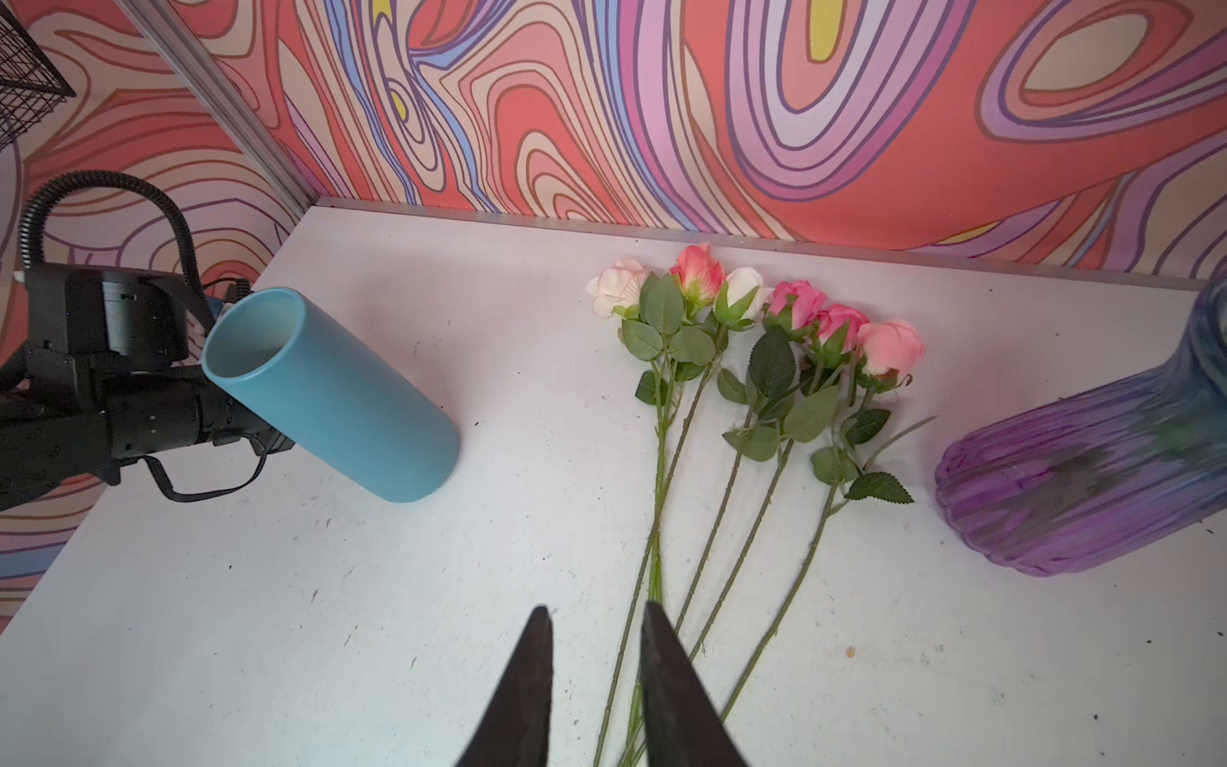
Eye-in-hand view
[request] Say the long thin stem located at (824, 518) is blown rightward. Does it drift toward the middle or the edge of the image?
[reply] The edge.
[request] If a visual-servo error is the vase located at (1071, 483)'s pixel position minus the rose located at (615, 289)'s, does the x part of that error point left or right?
[reply] Right.
[request] So that the arms' paths don't cross, which object should the left-hand arm in the image handle, the rose located at (615, 289) or the long thin stem located at (824, 518)?
[reply] The rose.
